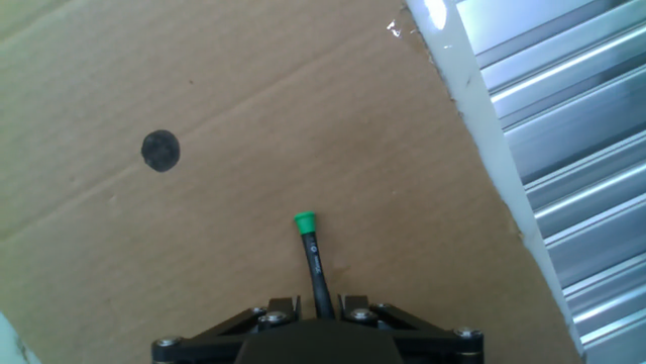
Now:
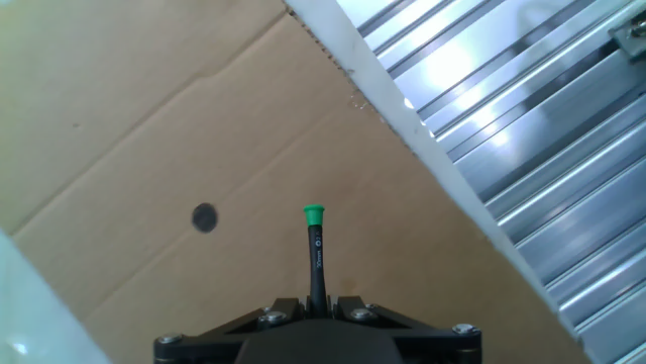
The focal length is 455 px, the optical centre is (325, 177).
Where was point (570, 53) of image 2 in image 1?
out of view
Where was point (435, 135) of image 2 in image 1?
[490, 93]
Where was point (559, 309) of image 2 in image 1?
[572, 321]
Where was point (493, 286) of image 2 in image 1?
[510, 289]
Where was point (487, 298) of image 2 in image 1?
[500, 301]
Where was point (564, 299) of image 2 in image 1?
[580, 310]
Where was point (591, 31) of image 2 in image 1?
out of view
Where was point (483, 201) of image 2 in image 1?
[525, 187]
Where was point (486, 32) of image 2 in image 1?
out of view
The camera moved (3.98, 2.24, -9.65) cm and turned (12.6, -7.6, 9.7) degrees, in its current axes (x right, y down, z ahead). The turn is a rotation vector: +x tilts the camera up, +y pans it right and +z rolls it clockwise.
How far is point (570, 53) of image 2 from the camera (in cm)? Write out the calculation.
Match in image 1: out of view, so can't triangulate
Depth ≈ 34.9 cm
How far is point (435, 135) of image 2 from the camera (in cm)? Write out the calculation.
Match in image 1: (490, 93)
Lens distortion: small
With the camera's turn undone = (490, 93) rotated by (-12.6, 7.6, -9.7) degrees = (548, 159)
Parallax in x = 548 − 435 = 113 px
Pixels from centre = 548 − 325 = 223 px
Depth = (focal length × move right − pixels from centre × move ahead) / parallax = (455 × 3.98 − 223 × (-9.65)) / 113 = (1810.9 − (-2151.95)) / 113 = 3962.85 / 113 = 35.1 cm
